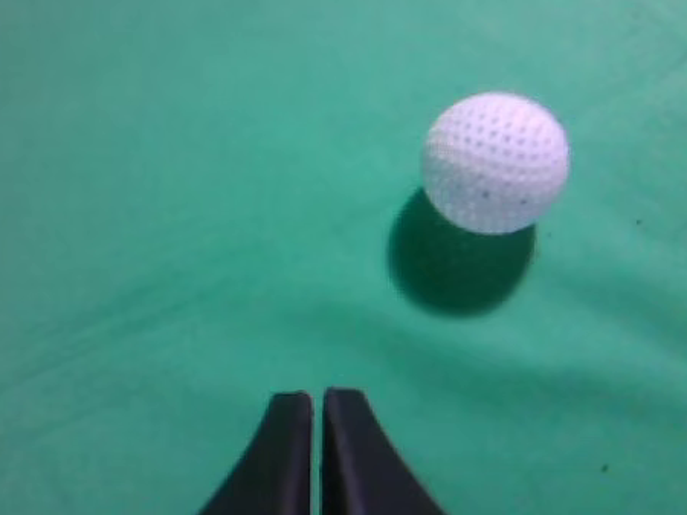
[request] What movement along the gripper's own three axes takes its tips to the white dimpled ball at 495,155 in mm? Number only. Positive means right and up and forward.
[reply] (+47, +25, +96)
